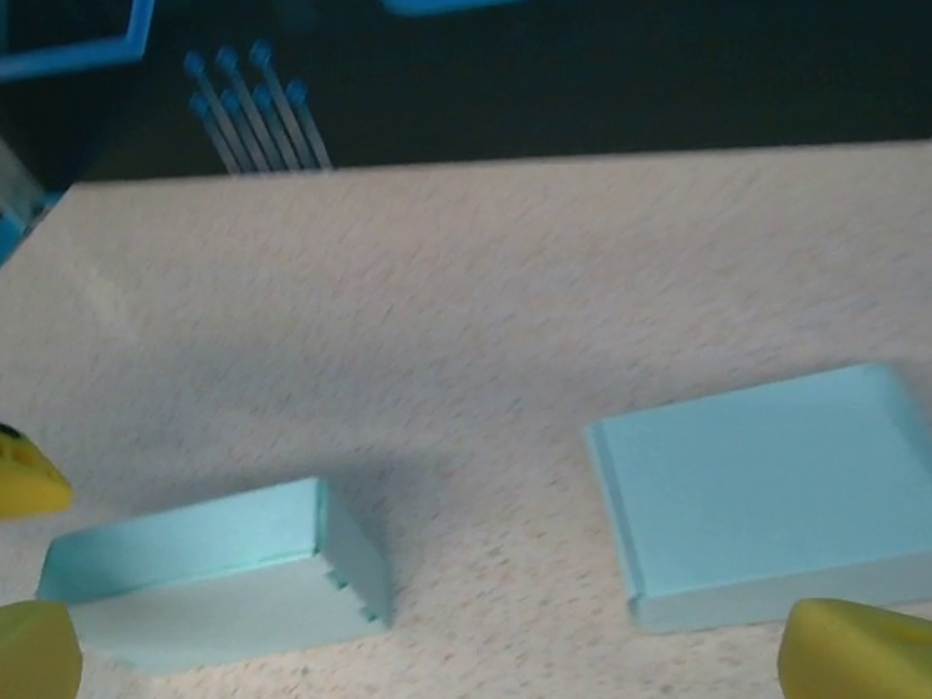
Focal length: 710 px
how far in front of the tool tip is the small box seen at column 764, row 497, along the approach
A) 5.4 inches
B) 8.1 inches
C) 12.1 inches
B
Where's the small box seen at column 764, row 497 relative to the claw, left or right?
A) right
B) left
A
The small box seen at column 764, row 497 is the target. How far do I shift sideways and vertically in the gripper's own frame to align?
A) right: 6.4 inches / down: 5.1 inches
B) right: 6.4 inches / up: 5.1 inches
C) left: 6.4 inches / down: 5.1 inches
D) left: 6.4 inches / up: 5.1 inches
A
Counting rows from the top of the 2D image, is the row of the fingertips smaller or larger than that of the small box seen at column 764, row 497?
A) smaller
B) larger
B
